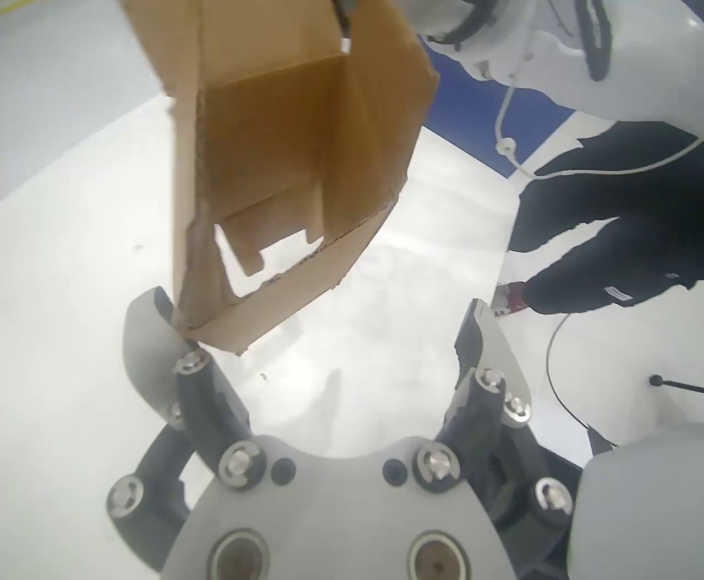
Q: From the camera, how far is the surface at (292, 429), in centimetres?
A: 25.7 cm
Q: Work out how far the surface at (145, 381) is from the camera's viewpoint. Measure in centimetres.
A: 7.2 cm
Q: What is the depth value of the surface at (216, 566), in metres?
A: 0.042 m
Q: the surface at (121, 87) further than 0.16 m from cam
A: yes
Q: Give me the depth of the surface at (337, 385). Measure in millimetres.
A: 282 mm
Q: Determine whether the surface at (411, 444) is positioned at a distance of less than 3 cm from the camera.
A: no
